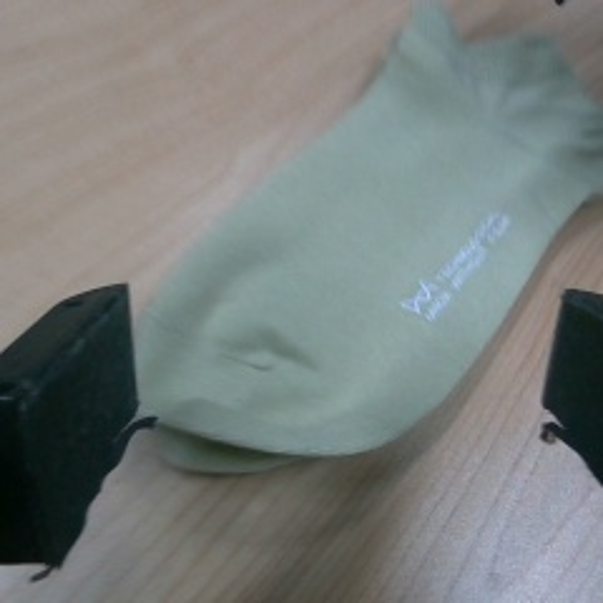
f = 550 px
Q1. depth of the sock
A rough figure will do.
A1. It's about 0.15 metres away.

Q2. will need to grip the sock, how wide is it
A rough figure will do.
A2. 0.08 metres or so.

